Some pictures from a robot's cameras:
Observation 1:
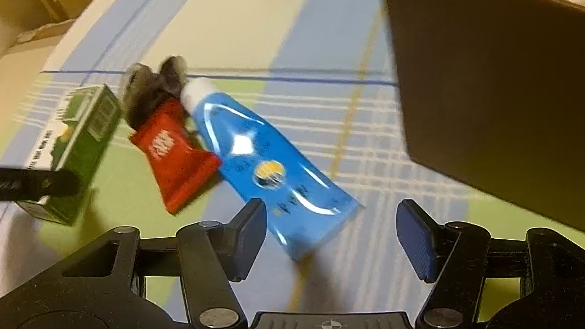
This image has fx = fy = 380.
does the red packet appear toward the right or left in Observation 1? Left.
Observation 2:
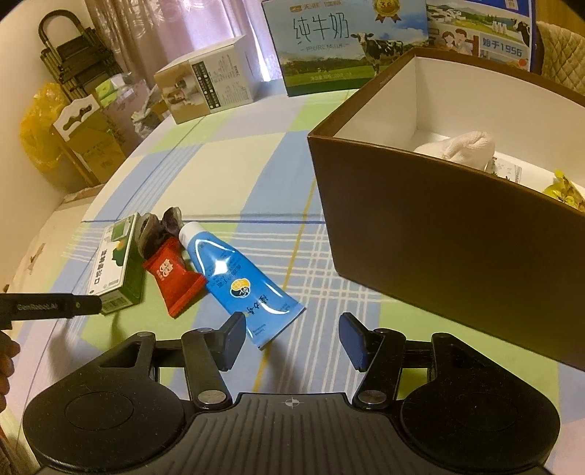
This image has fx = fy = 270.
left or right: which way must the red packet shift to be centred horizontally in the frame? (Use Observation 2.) Right.
